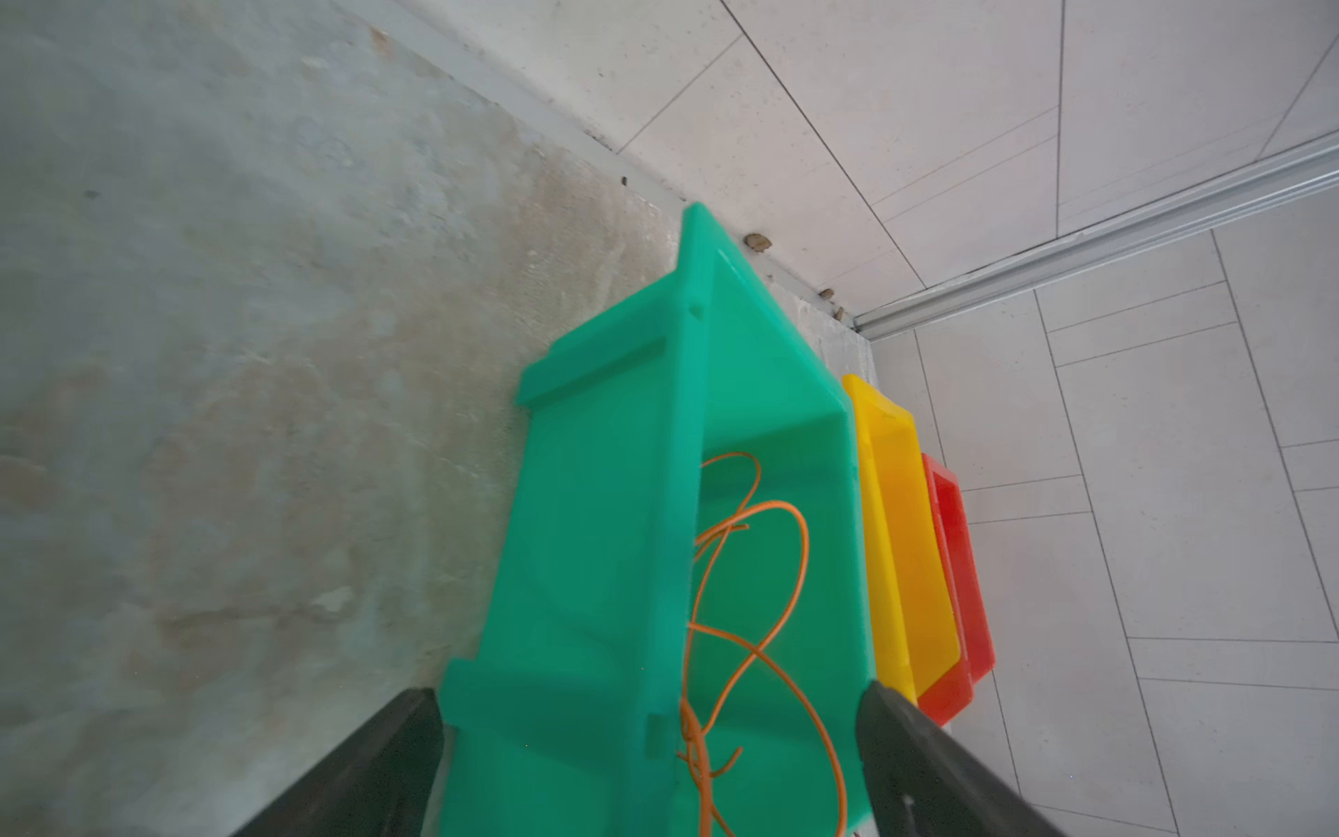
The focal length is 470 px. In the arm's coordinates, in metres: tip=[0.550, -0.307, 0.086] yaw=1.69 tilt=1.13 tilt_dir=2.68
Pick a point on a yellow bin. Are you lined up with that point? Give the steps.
Yellow bin: pixel (913, 577)
Where the gripper would land if it went straight down: (651, 703)
Error right in the picture ~ 0.245 m
Error up in the picture ~ 0.044 m
Picture right, in the arm's axes = (cos(yaw), sin(yaw)) = (cos(1.69), sin(1.69)) = (-0.119, 0.993)
Picture up, in the arm's axes = (-sin(yaw), cos(yaw)) = (-0.993, -0.119)
Move = error right * picture right + error up * picture up = 0.245 * (-0.119, 0.993) + 0.044 * (-0.993, -0.119) = (-0.073, 0.238) m
Target = tip + move = (0.550, -0.307) + (-0.073, 0.238) = (0.477, -0.069) m
Length of the move = sqrt((-0.073)**2 + 0.238**2) = 0.249 m
Lined up (within 0.02 m)? 0.249 >= 0.02, so no
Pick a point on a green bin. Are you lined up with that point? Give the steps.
Green bin: pixel (690, 376)
Where the gripper would land if it went straight down: (651, 703)
Error right in the picture ~ 0.002 m
Error up in the picture ~ 0.067 m
Picture right, in the arm's axes = (cos(yaw), sin(yaw)) = (cos(1.69), sin(1.69)) = (-0.119, 0.993)
Picture up, in the arm's axes = (-sin(yaw), cos(yaw)) = (-0.993, -0.119)
Move = error right * picture right + error up * picture up = 0.002 * (-0.119, 0.993) + 0.067 * (-0.993, -0.119) = (-0.067, -0.006) m
Target = tip + move = (0.550, -0.307) + (-0.067, -0.006) = (0.483, -0.313) m
Length of the move = sqrt((-0.067)**2 + (-0.006)**2) = 0.067 m
Lined up (within 0.02 m)? 0.067 >= 0.02, so no
